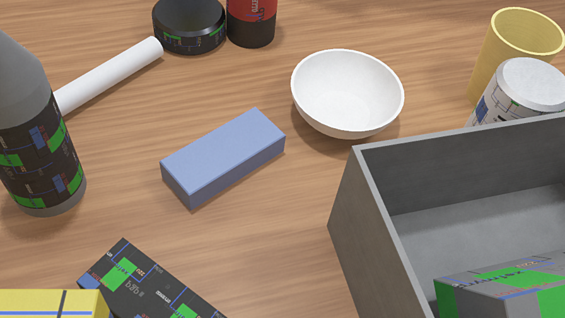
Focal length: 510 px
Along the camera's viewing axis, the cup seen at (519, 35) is 55.7 cm out.
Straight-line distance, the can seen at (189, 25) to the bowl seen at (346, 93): 19.3 cm.
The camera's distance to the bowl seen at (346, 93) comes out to 57.1 cm.
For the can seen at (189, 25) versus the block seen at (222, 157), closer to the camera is the block.
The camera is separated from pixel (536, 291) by 32.6 cm.
